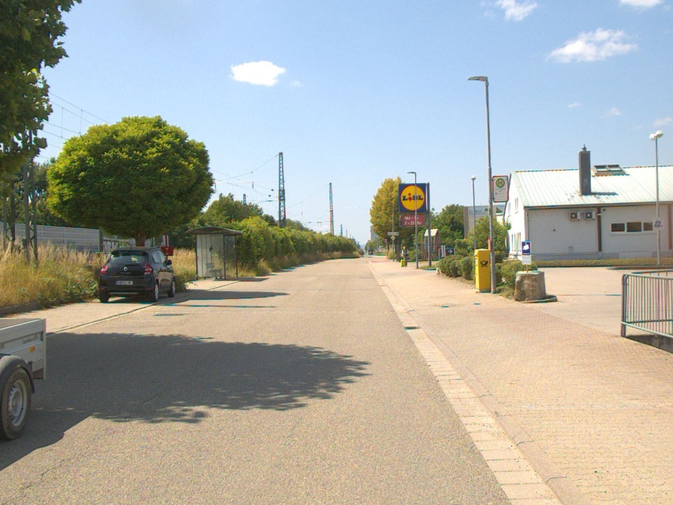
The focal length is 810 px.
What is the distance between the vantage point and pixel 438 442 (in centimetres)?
634

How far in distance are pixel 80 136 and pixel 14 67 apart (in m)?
15.5

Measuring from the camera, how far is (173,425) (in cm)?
716

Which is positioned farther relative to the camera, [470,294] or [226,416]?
[470,294]

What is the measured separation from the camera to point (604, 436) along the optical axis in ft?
20.9

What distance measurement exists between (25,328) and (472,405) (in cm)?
424

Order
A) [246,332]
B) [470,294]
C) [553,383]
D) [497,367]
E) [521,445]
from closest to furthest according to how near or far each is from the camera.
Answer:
[521,445], [553,383], [497,367], [246,332], [470,294]

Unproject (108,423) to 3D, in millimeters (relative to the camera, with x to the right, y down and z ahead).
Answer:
(-2004, 1435, 7169)

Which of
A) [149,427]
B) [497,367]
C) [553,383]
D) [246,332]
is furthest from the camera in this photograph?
[246,332]

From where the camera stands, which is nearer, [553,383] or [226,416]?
[226,416]

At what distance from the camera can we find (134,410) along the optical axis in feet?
25.6

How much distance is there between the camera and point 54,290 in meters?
22.4

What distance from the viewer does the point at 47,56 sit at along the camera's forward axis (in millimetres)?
12200

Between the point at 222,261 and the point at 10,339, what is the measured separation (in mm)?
39833

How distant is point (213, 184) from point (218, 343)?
17.4 m

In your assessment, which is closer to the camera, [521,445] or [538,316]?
[521,445]

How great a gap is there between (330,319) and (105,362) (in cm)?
713

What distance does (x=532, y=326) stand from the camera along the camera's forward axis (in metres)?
14.6

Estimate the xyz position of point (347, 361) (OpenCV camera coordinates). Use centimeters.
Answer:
(15, 140, 1094)

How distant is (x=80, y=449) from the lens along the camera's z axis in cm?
627

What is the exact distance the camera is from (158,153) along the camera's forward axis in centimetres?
2684

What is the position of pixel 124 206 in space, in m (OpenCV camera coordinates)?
(-7.02, -1.45, 26.93)

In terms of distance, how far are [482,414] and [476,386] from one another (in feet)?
4.70
